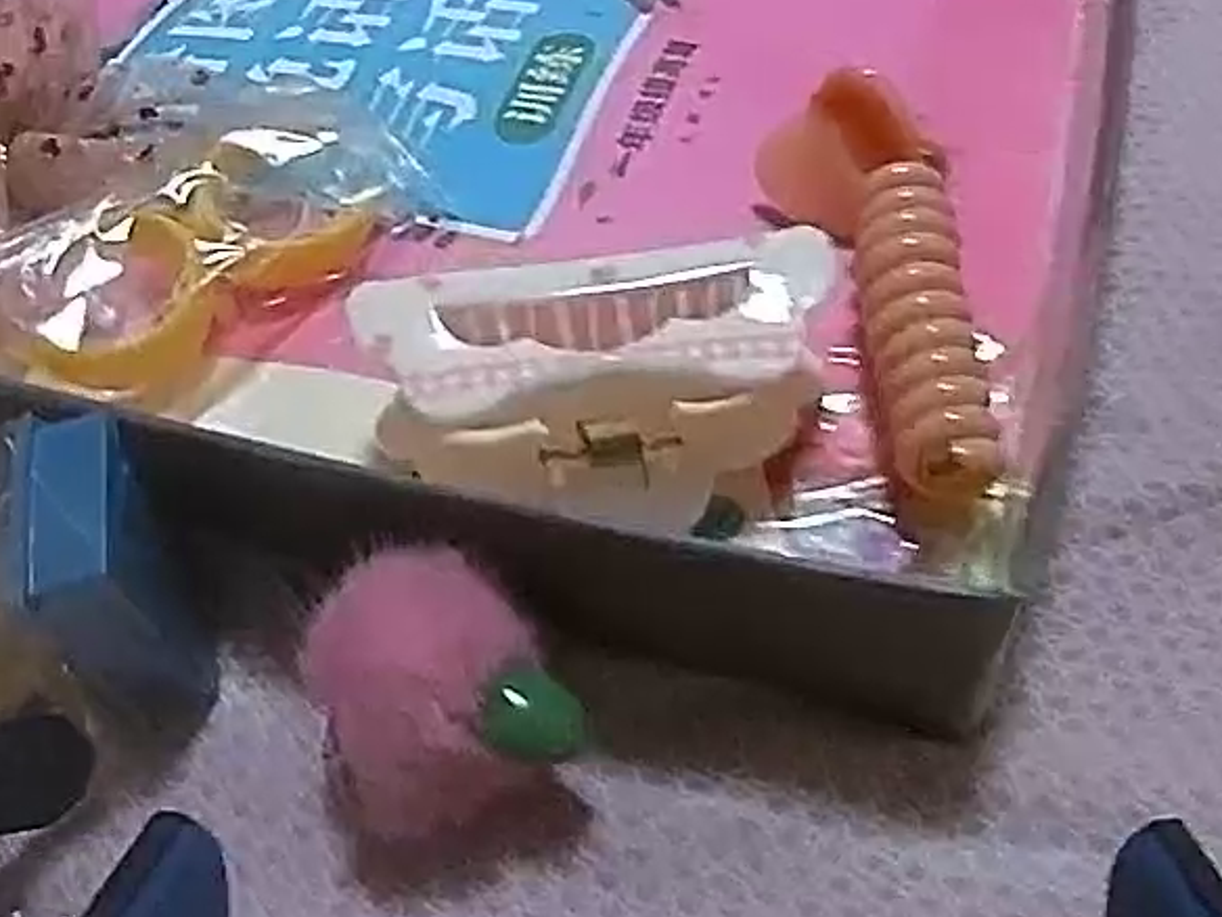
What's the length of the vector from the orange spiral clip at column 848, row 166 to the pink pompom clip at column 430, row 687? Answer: 12 cm
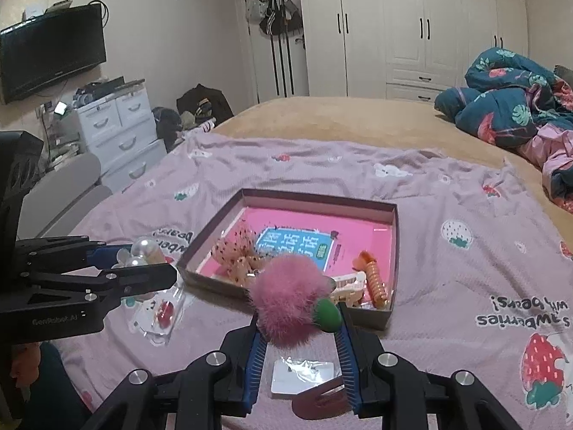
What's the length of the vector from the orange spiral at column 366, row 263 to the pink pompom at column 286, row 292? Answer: 28 cm
